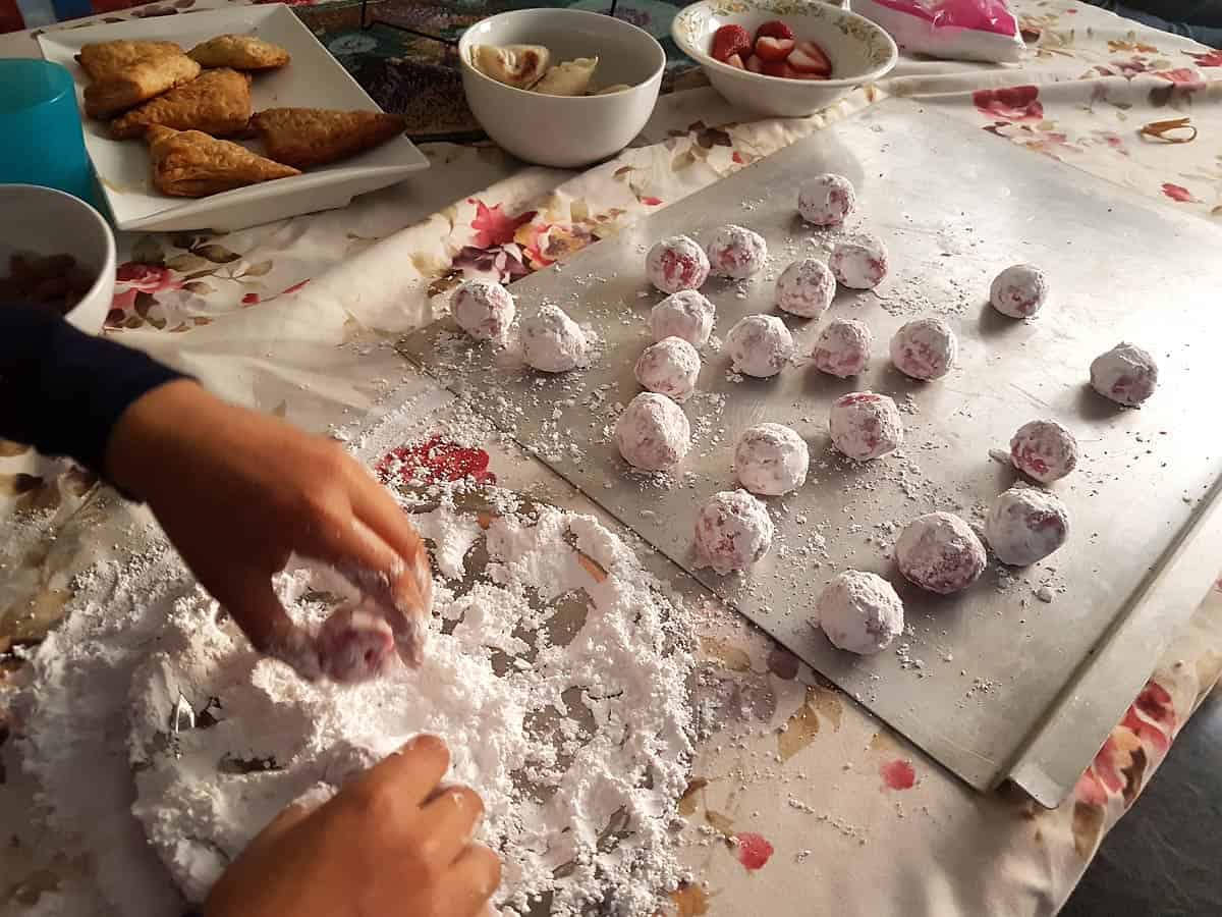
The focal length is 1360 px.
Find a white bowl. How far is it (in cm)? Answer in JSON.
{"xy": [561, 112], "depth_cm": 82.8}
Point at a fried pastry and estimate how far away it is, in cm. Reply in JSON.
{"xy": [322, 133], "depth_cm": 80.2}
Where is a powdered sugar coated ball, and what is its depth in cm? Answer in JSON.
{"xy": [940, 552], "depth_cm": 65.3}
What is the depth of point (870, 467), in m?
0.720
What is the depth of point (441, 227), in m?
0.809
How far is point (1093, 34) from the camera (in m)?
1.111
